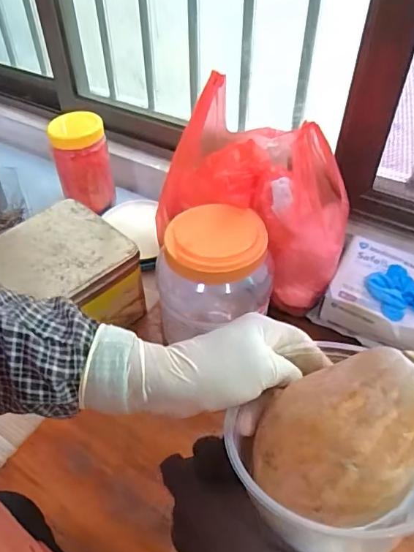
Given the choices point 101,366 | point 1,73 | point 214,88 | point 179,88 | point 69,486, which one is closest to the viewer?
point 101,366

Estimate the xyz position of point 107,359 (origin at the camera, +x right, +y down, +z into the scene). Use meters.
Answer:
(-0.063, 0.052, 0.276)

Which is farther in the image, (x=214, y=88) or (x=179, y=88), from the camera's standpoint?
(x=179, y=88)

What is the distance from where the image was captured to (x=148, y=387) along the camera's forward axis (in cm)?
28.0

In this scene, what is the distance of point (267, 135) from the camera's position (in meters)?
0.701

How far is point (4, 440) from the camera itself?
1.798 ft

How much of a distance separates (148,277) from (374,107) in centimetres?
39.8

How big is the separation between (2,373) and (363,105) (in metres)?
0.564

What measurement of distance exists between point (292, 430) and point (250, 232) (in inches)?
11.52

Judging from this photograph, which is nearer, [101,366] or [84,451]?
[101,366]

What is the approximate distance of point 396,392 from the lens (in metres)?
0.264

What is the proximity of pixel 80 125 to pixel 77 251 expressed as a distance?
0.254m

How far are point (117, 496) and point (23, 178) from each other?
2.374 ft

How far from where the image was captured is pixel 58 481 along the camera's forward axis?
51.6 cm

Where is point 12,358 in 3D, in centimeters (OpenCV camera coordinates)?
(-12.0, 5.1, 26.9)

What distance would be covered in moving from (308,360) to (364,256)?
1.208 feet

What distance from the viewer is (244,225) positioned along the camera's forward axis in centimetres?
53.7

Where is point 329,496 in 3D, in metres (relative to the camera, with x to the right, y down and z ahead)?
(0.067, 0.125, 0.258)

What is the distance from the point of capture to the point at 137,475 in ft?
1.704

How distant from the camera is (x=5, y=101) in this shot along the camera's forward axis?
1086 millimetres

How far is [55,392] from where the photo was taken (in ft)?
0.903

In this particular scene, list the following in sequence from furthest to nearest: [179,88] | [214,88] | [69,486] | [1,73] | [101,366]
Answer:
[179,88]
[1,73]
[214,88]
[69,486]
[101,366]

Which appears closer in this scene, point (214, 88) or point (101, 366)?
point (101, 366)
